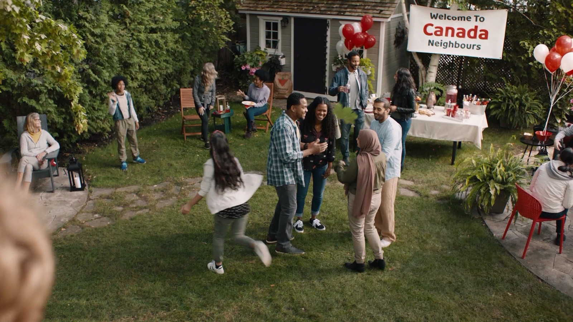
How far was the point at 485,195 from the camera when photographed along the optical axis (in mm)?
6812

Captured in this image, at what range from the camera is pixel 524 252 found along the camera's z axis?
5.88m

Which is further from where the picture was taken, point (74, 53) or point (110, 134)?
point (110, 134)

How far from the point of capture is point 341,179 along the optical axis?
17.3 ft

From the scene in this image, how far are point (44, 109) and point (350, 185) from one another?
6.03m

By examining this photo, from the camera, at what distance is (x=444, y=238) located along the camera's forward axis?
6.41 meters

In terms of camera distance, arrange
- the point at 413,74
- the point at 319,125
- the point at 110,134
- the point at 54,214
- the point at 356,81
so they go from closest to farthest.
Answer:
the point at 319,125
the point at 54,214
the point at 356,81
the point at 110,134
the point at 413,74

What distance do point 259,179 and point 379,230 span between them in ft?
6.43

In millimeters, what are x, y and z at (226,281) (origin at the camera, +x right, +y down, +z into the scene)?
(-663, 1332, 5449)

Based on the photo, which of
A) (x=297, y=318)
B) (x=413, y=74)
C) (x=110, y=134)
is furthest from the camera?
(x=413, y=74)

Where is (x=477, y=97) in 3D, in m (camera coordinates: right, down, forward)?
(4.91, -1.64, 12.64)

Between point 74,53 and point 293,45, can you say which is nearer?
point 74,53

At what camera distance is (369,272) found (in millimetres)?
5641

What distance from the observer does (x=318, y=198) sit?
21.3 feet

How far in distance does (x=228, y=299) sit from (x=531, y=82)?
382 inches

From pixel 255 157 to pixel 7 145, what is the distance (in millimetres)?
4402

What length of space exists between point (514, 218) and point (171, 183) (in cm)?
529

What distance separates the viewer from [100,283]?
5.40m

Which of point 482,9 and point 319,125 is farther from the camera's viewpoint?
point 482,9

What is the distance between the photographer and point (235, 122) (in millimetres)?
11656

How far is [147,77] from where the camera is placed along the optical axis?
11.3 meters

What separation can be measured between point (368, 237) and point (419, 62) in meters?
8.38

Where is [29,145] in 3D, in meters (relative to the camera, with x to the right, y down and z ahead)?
(-3.94, -0.24, 7.57)
